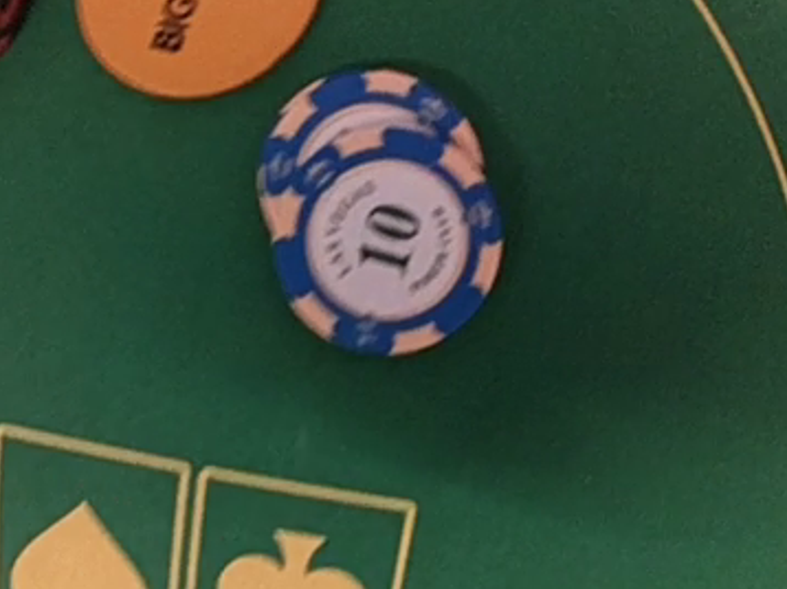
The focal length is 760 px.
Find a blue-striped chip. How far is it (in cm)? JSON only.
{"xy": [383, 223], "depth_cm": 13.1}
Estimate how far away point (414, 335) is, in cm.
13.4
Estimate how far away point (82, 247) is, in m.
0.136
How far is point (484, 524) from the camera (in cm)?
14.9
